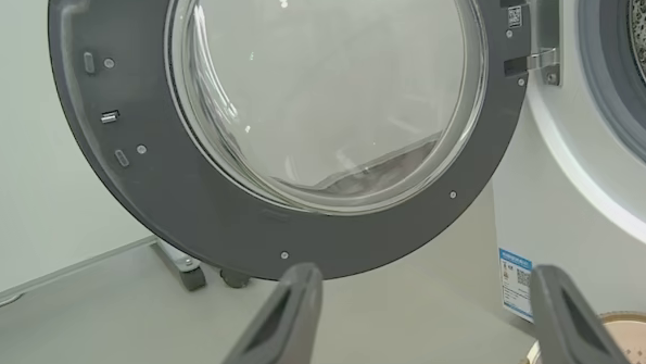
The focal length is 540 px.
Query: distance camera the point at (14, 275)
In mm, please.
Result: approx. 1153 millimeters
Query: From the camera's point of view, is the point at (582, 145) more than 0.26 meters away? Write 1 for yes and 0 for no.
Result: 1
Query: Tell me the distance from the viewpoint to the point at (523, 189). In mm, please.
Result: approx. 656 millimeters
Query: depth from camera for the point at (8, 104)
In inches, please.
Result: approx. 43.1 inches
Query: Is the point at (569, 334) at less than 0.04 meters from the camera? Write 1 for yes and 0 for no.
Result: 0
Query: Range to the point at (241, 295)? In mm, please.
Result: approx. 1029 millimeters
